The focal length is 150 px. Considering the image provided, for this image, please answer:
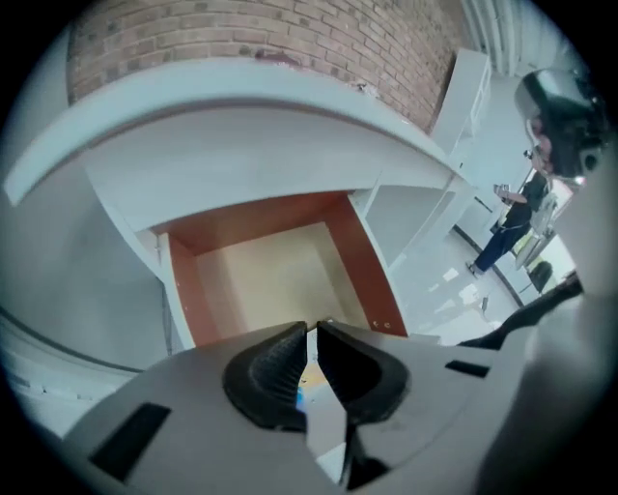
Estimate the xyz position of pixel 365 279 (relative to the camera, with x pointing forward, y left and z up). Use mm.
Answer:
(271, -106, -65)

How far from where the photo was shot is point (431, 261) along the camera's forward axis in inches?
40.68

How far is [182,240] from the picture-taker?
165mm

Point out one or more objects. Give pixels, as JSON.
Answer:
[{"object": "thin strip", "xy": [312, 396]}]

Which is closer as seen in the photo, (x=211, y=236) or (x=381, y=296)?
(x=211, y=236)

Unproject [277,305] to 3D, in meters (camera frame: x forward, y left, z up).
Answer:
(0.245, 0.060, -0.104)

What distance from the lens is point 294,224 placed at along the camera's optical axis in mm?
280

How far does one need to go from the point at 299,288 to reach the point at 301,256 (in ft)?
0.203

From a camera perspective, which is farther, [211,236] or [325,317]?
[325,317]

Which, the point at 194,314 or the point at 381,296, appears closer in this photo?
the point at 194,314

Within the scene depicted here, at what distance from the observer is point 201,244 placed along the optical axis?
19.4 centimetres

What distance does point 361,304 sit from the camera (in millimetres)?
300

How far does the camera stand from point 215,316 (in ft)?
0.665

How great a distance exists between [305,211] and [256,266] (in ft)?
0.433

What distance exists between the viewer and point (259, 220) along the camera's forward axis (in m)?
0.217

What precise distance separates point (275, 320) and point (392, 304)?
0.209 metres

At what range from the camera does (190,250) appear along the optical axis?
0.195m

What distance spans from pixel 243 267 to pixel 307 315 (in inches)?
5.79
